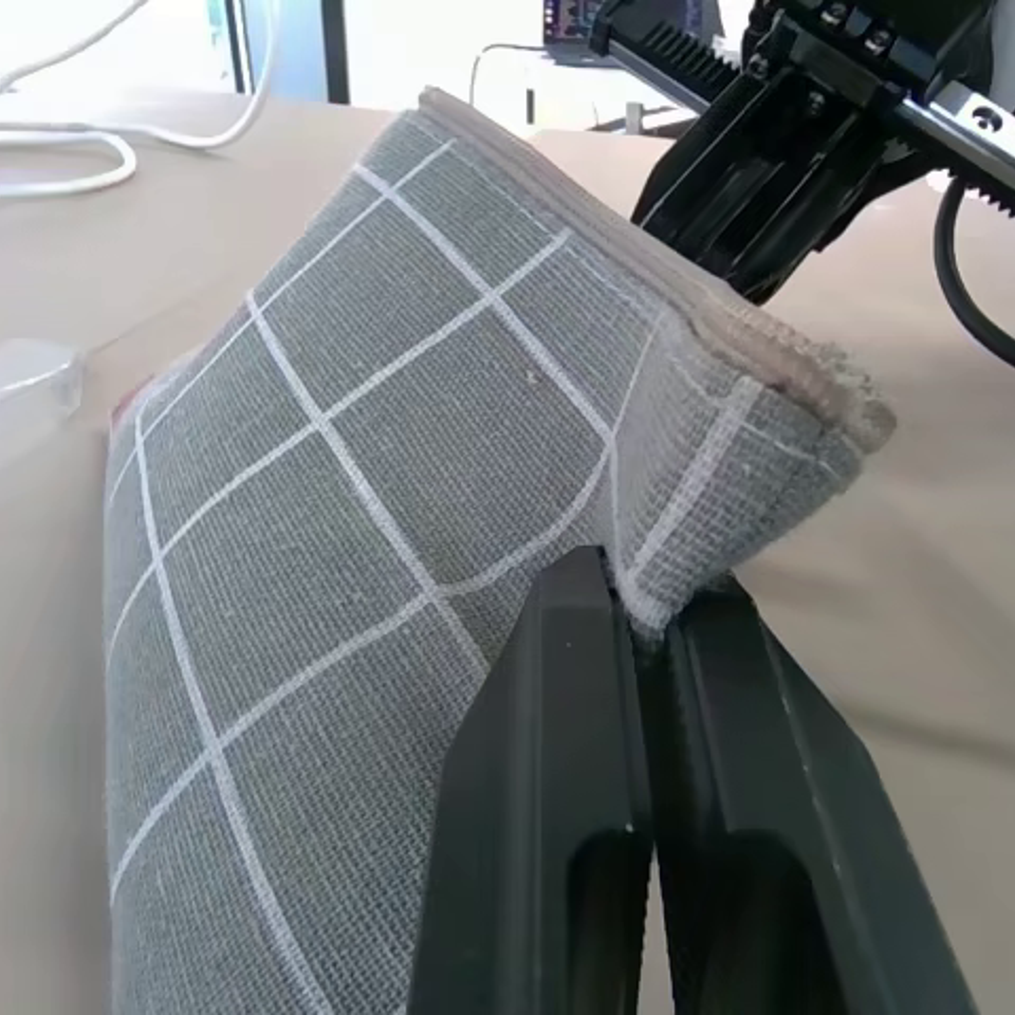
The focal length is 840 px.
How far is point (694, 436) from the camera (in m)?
0.070
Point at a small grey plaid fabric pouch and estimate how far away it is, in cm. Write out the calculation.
Location: (478, 381)
Endpoints: (110, 887), (661, 246)
Apparent size = √((661 − 110)² + (887 − 246)²) = 845 px
Actual size ≈ 12.0 cm
Depth = focal length × actual size ÷ apparent size = 840 × 12.0 ÷ 845 = 11.9 cm
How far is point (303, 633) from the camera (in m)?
0.114
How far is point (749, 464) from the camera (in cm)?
6.8
